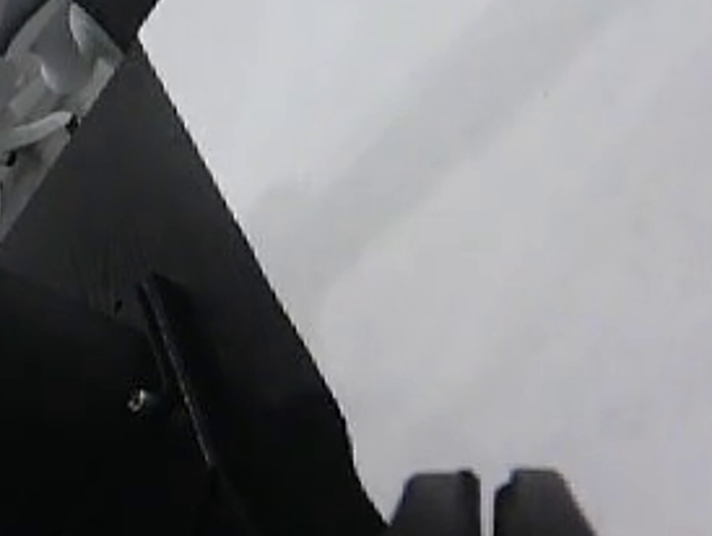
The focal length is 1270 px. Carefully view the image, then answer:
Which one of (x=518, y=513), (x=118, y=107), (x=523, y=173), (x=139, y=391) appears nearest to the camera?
(x=518, y=513)

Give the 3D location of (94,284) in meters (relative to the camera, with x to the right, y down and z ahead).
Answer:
(-0.108, 0.007, 0.546)

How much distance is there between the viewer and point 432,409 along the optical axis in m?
0.314

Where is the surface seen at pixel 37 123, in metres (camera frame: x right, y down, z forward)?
(-0.879, -0.402, 3.642)

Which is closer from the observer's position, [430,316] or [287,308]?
[430,316]

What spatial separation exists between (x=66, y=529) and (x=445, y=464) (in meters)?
0.167

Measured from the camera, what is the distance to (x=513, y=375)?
29.3 cm

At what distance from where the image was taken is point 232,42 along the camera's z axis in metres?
0.540

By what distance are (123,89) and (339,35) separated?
0.207m

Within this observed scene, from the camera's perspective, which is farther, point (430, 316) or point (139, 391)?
point (139, 391)

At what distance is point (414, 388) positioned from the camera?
1.063ft

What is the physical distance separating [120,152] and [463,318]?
0.313 meters

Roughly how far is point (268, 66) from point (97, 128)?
172 millimetres

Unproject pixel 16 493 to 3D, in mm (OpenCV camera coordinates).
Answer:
(-103, 69, 406)

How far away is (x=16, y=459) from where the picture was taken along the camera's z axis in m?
0.403

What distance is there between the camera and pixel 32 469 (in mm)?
405

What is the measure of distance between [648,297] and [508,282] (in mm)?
50

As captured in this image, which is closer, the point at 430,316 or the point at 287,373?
the point at 430,316

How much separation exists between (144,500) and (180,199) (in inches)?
5.58

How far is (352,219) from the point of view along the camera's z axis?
1.277ft

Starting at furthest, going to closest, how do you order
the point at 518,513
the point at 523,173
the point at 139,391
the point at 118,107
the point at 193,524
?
the point at 118,107 → the point at 139,391 → the point at 193,524 → the point at 523,173 → the point at 518,513

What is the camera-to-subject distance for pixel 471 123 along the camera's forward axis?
1.172 feet

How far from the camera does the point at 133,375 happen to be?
42.4 centimetres
